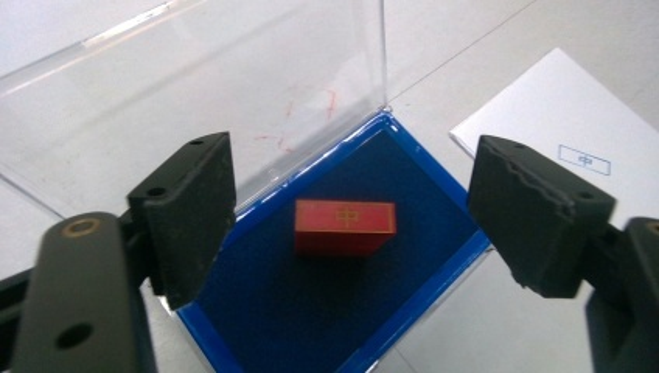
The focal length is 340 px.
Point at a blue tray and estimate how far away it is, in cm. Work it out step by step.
Position in the image: (289, 314)
Endpoints: (262, 199), (397, 338)
Span in pixels = sqrt((397 - 262)^2 + (338 - 199)^2) = 194 px
Physical span: about 8.1 cm
Distance = focal length * physical span / span in pixels = 340 * 8.1 / 194 = 14.2 cm
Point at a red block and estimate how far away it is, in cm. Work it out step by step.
Position in the image: (344, 229)
Endpoints: (296, 228), (395, 228)
Span in pixels = 395 - 296 = 99 px
Physical span: about 3.3 cm
Distance = focal length * physical span / span in pixels = 340 * 3.3 / 99 = 11.3 cm
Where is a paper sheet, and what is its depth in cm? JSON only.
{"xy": [555, 112], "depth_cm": 20.3}
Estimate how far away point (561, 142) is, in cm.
19.6
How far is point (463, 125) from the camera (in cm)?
19.3
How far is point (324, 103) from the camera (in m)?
0.191
